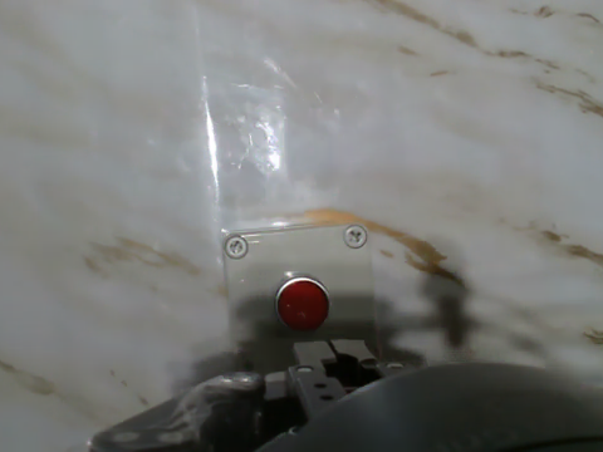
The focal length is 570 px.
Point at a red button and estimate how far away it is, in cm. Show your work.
Location: (300, 303)
Endpoints: (303, 278), (303, 330)
Span in the image = 330 - 278 = 52 px
Actual span: about 2.6 cm
Distance = focal length * actual span / span in the image = 570 * 2.6 / 52 = 28.5 cm
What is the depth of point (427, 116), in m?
0.363
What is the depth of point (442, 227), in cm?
36.4
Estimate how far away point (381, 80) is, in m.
0.364
